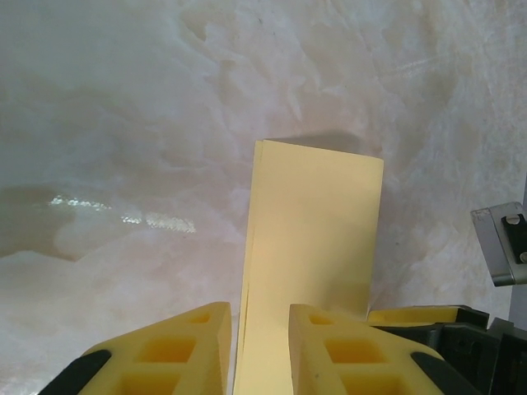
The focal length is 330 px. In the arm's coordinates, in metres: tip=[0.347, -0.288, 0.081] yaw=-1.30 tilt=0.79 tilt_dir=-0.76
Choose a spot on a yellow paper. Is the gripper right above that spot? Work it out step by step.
Yellow paper: at (314, 211)
Going straight down, the gripper lands at: (162, 267)
Error right in the image ≈ 0.084 m
Error up in the image ≈ 0.020 m
Image right, in the arm's axes = (cos(yaw), sin(yaw)) = (cos(-1.30), sin(-1.30)) = (0.267, -0.964)
Image up, in the arm's axes = (-sin(yaw), cos(yaw)) = (0.964, 0.267)
Move = error right × image right + error up × image up = 0.084 × (0.267, -0.964) + 0.020 × (0.964, 0.267) = (0.042, -0.076) m
Goal = tip + move = (0.347, -0.288) + (0.042, -0.076) = (0.389, -0.364) m
Distance to move = √(0.042² + (-0.076)²) = 0.087 m
Lined up (within 0.02 m)? 0.087 ≥ 0.02, so no
